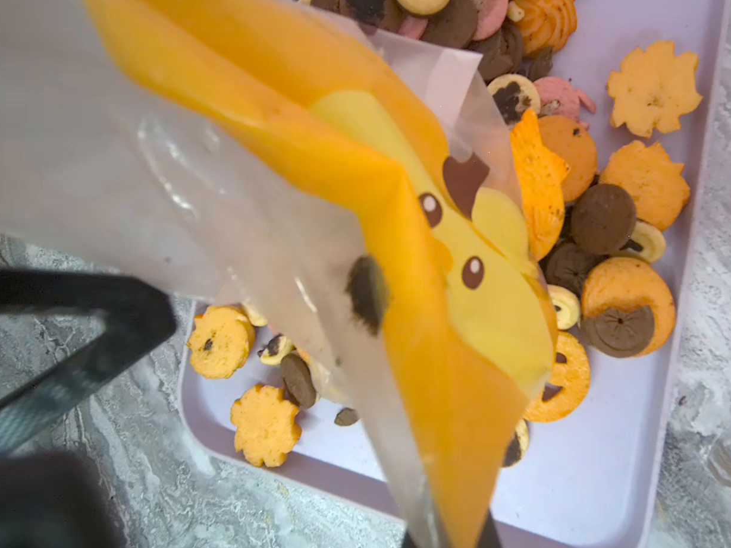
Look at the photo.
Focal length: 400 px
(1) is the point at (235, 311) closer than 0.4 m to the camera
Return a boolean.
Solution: True
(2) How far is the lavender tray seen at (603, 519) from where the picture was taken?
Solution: Approximately 0.188 m
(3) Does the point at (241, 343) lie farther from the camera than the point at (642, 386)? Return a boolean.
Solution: True
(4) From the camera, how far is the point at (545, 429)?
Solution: Approximately 0.200 m
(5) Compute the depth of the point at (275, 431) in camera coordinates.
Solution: Approximately 0.248 m
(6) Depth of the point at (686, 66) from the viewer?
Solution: Approximately 0.159 m
